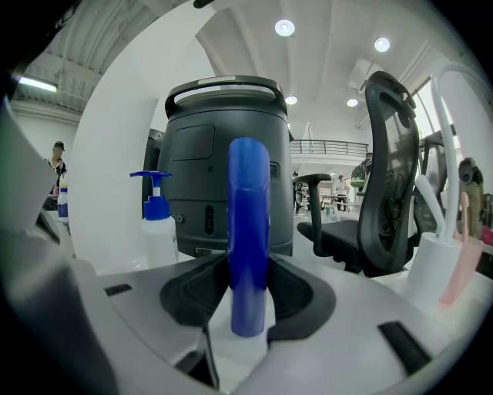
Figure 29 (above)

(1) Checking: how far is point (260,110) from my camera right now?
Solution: 355 mm
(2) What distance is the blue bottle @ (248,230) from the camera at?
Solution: 71 mm
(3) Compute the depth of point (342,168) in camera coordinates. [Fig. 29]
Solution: 4655 mm
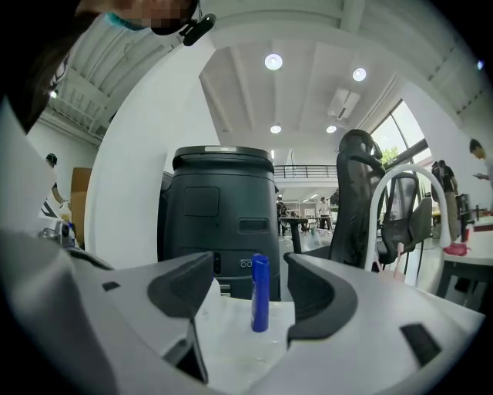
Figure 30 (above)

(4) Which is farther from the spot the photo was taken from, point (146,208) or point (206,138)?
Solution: Point (206,138)
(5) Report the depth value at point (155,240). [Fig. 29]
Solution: 94 mm
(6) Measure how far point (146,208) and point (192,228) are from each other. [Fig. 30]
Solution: 195 mm
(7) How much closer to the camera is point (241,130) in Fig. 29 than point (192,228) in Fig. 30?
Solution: 95 mm
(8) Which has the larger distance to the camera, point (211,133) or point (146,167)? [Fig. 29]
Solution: Point (146,167)
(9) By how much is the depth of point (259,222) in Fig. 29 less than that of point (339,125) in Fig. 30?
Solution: 4039 mm
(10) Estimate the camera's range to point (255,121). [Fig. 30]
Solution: 5107 mm
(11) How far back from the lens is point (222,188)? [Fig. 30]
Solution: 484 mm
